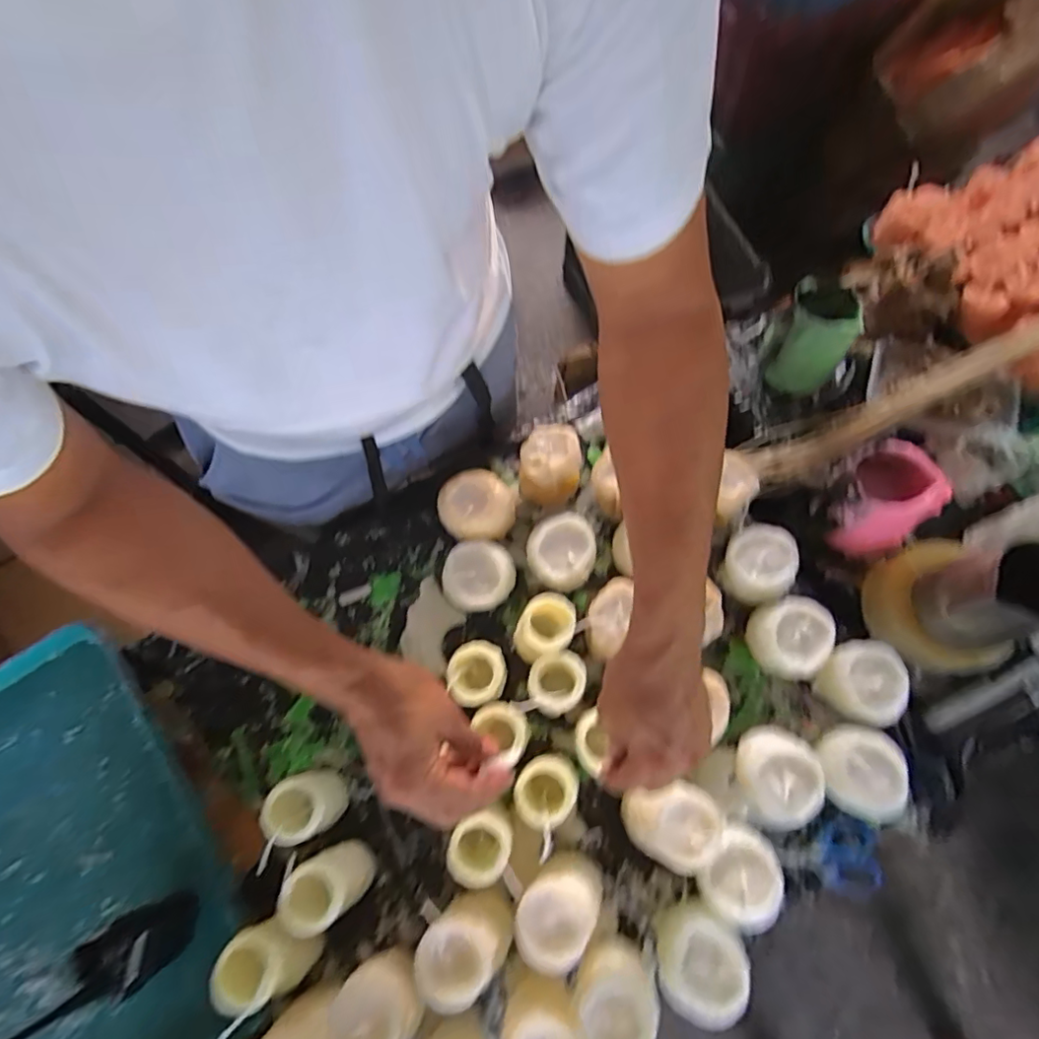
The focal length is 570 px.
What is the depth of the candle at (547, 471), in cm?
66.9
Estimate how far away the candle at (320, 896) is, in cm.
52.1
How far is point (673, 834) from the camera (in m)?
0.474
